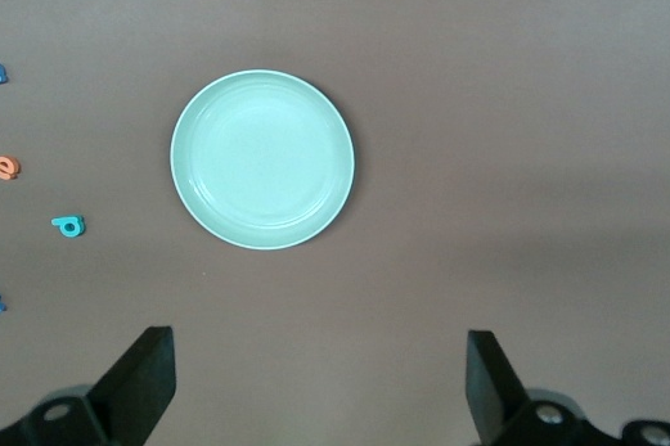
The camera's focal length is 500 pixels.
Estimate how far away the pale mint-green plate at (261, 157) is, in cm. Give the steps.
Physical size ≈ 19.9 cm
Opposite edges: (171, 159), (354, 159)
Size in the image = 354 - 171 = 183 px
Distance from the camera = focal length * physical size / size in the image = 500 * 19.9 / 183 = 54.4 cm
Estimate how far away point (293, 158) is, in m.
0.557
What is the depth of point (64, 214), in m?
0.580
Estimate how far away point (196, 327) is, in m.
0.605
